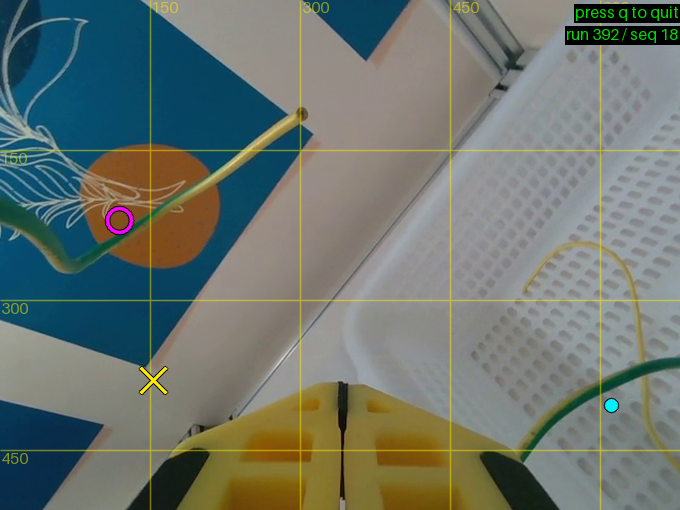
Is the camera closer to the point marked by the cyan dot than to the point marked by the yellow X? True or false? True.
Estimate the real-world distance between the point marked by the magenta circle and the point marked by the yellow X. ~258 mm.
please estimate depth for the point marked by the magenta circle ~499 mm.
